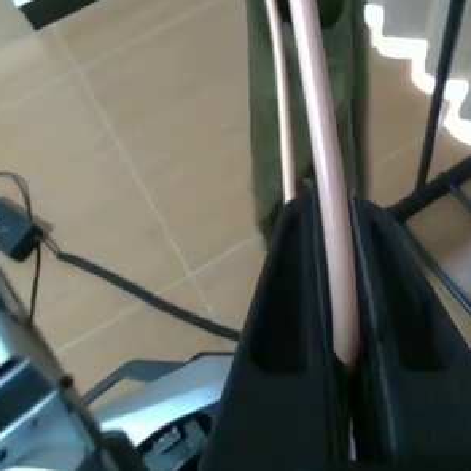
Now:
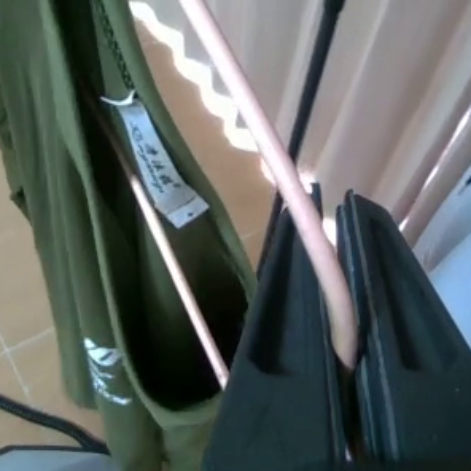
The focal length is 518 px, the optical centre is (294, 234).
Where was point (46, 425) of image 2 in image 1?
[228, 337]
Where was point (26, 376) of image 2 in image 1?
[209, 295]
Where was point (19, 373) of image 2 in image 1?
[203, 292]
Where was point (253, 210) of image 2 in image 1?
[406, 122]
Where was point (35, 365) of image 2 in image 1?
[215, 285]
